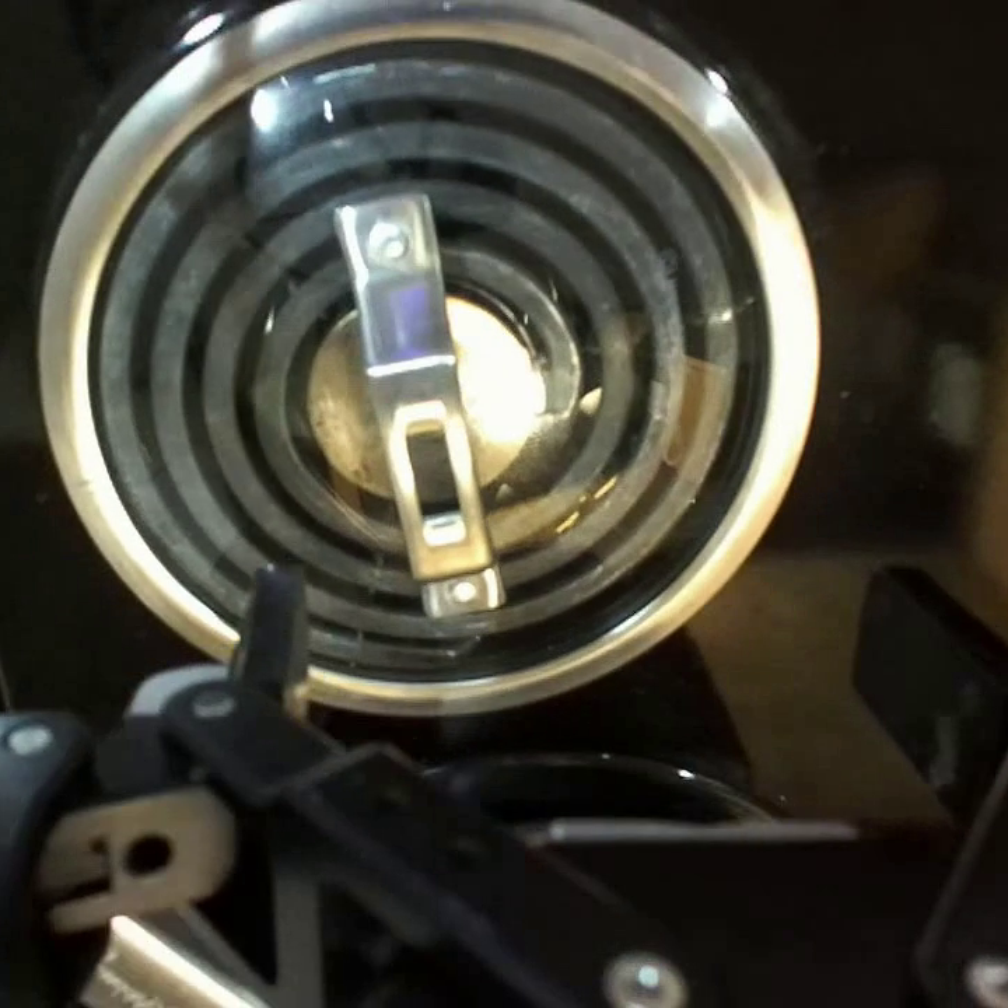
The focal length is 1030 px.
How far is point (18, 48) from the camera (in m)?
0.22
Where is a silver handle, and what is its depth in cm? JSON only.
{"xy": [387, 226], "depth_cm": 20.7}
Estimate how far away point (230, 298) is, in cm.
23.0
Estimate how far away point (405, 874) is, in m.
0.08
